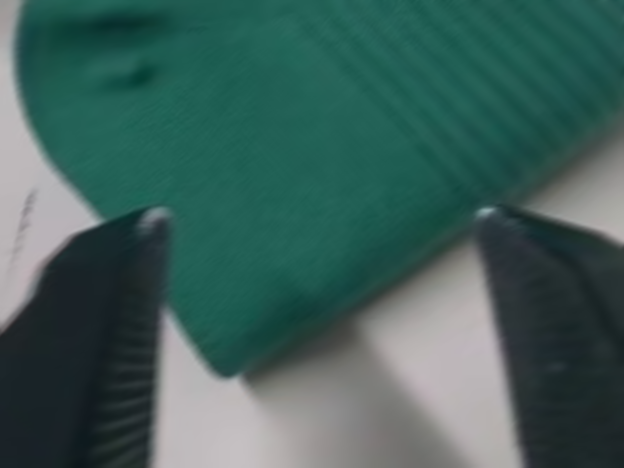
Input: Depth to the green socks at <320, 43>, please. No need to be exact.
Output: 15 cm
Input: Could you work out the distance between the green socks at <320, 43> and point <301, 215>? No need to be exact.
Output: 3 cm
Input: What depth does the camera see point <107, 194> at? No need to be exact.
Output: 15 cm
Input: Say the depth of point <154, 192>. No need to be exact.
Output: 15 cm
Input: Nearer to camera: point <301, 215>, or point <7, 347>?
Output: point <7, 347>
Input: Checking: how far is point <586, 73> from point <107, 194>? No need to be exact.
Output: 8 cm
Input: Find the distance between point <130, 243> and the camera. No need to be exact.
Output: 8 cm
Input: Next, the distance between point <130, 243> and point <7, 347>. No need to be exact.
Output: 2 cm
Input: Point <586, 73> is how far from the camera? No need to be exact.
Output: 13 cm
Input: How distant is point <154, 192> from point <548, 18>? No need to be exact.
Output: 7 cm
